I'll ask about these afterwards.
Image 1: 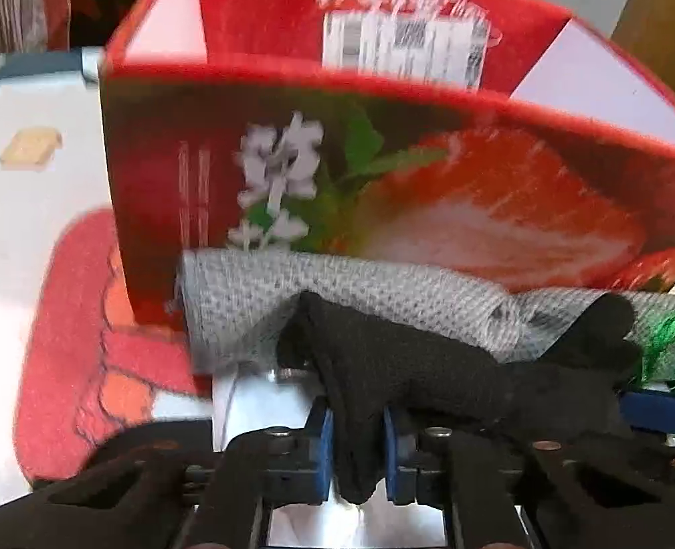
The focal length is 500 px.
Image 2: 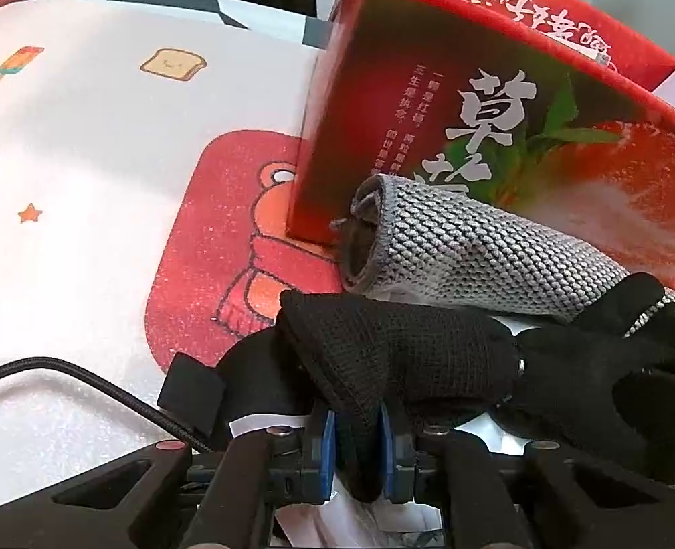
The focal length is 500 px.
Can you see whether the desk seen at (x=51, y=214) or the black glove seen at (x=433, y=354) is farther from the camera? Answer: desk
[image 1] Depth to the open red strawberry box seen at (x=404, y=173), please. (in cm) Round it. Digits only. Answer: 17
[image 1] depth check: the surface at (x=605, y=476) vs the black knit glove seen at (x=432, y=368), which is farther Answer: black knit glove seen at (x=432, y=368)
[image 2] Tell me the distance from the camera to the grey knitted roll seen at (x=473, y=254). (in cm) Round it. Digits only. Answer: 19
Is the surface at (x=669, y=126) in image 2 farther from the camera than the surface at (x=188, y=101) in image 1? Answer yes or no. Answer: Yes
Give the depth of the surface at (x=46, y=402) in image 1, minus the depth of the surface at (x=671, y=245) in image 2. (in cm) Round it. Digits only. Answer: -3
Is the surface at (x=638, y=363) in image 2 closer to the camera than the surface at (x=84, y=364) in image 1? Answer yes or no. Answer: Yes
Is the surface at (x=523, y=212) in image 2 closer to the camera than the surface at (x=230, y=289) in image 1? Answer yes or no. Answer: No
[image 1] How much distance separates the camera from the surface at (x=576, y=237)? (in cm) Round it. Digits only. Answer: 21
